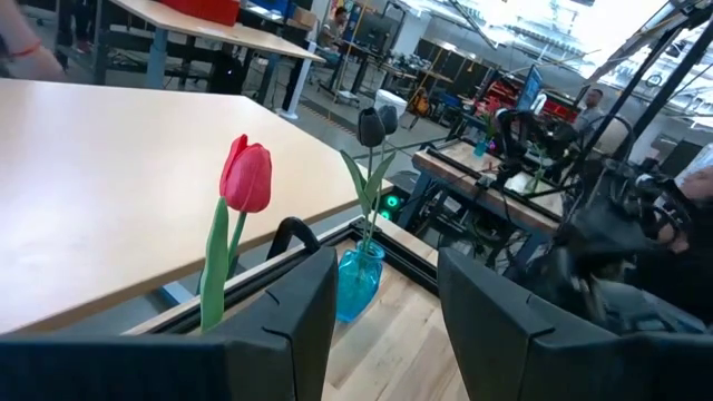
In terms of distance from the camera, by what margin does pixel x=387, y=19 exceed pixel x=364, y=341 in centimetres? Digits only.
Answer:
467.0
I wonder if pixel x=378, y=51 is further away from the camera than pixel x=202, y=162.
Answer:
yep
Could you estimate how far pixel x=77, y=285 is from the camera in centimetres? Digits only.
Answer:
44.4
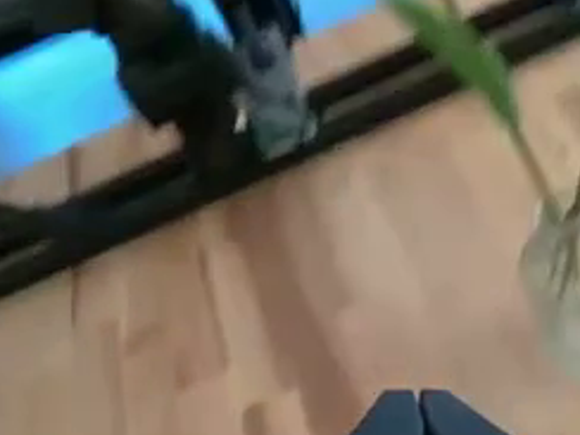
Could you estimate how far pixel x=576, y=153 is from the camera in centimetres? Digits only.
Answer:
59.3
